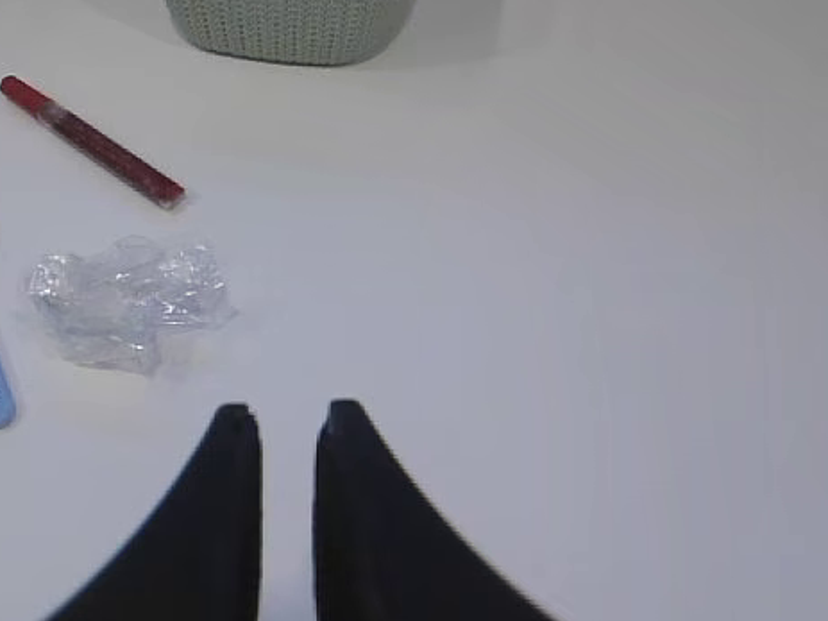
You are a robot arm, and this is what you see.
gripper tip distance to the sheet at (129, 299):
30.1 centimetres
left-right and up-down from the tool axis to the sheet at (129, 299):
left by 6.8 centimetres, down by 12.2 centimetres
